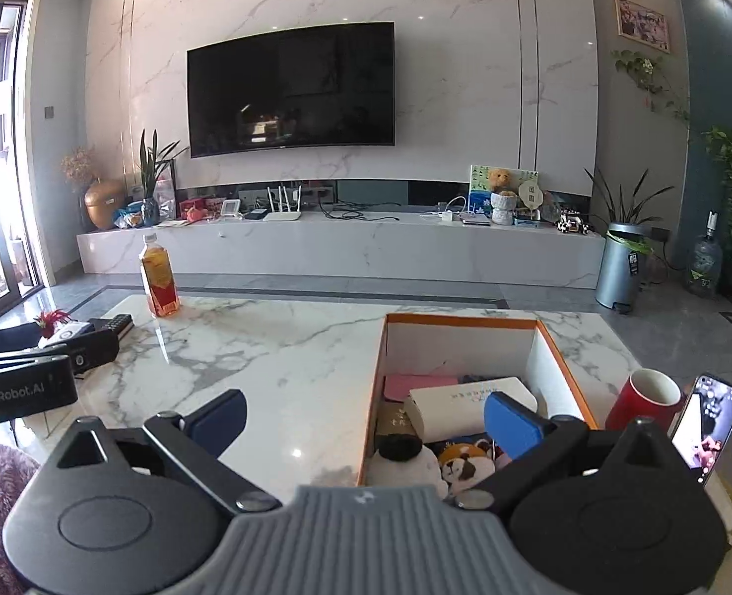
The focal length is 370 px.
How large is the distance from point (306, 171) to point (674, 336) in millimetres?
2095

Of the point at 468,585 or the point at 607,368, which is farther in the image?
the point at 607,368

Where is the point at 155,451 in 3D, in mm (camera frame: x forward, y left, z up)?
(71, 49, -35)

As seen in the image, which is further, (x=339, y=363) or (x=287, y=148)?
(x=287, y=148)

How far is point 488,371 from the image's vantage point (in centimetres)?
55.1

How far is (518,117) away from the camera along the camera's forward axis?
161.4 cm

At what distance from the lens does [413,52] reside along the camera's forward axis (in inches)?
61.14

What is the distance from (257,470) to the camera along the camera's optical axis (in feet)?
1.334

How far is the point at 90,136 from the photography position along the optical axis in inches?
75.38

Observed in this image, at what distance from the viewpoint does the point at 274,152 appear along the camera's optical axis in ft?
6.051

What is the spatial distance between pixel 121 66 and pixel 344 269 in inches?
81.09

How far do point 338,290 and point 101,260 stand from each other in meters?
1.610

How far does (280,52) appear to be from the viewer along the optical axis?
5.036 feet

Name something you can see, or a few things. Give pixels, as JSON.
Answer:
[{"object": "orange-rimmed box", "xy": [460, 322]}]

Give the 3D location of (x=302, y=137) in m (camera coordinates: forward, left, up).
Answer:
(1.734, 0.319, 0.807)

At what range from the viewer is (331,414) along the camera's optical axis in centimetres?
50.5

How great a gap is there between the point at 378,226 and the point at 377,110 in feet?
1.886

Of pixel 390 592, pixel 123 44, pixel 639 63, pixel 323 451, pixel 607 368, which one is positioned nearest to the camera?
pixel 390 592
